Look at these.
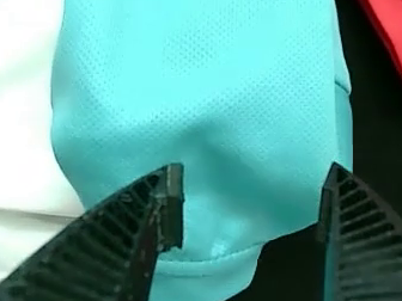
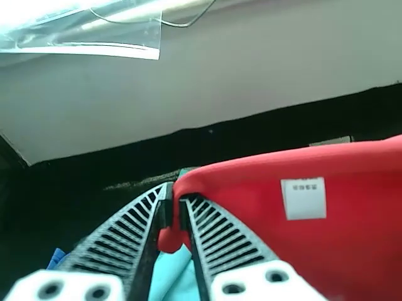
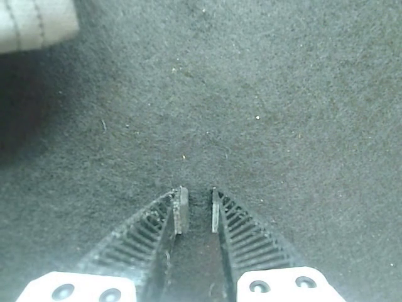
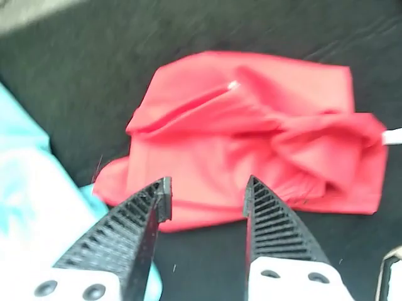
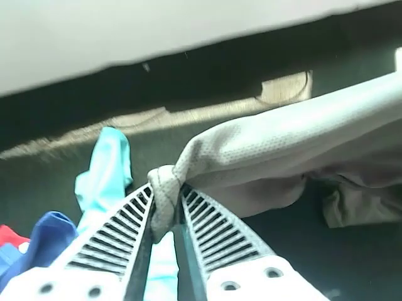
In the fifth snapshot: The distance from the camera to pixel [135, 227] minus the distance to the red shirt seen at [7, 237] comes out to -24.5 centimetres.
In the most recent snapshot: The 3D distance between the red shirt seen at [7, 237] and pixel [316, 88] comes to 46.4 centimetres.
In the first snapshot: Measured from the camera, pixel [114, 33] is 16.1 centimetres away.
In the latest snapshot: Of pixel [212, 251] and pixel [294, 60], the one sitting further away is pixel [294, 60].
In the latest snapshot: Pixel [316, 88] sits 43.1 centimetres from the camera.
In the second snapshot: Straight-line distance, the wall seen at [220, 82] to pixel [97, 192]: 34.3 centimetres.
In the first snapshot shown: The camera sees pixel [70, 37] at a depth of 16.4 centimetres.
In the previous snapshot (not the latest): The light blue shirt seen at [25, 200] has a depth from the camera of 27.2 centimetres.
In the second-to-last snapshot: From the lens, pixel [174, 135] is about 26.4 centimetres away.
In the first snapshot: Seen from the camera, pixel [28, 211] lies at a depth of 20.5 centimetres.
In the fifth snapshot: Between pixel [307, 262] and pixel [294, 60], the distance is 30.4 centimetres.
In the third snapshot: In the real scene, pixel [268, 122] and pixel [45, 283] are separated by 11.3 centimetres, point to point.
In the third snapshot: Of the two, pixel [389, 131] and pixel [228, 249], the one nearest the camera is pixel [228, 249].
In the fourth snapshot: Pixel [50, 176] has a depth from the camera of 26.8 centimetres.
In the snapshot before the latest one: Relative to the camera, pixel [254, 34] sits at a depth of 26.3 centimetres.
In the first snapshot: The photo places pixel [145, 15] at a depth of 16.0 centimetres.
